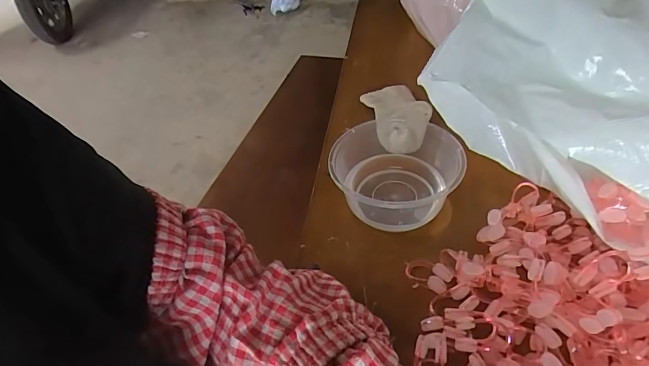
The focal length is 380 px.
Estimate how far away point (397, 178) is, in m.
0.327
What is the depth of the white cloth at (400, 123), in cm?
47.5
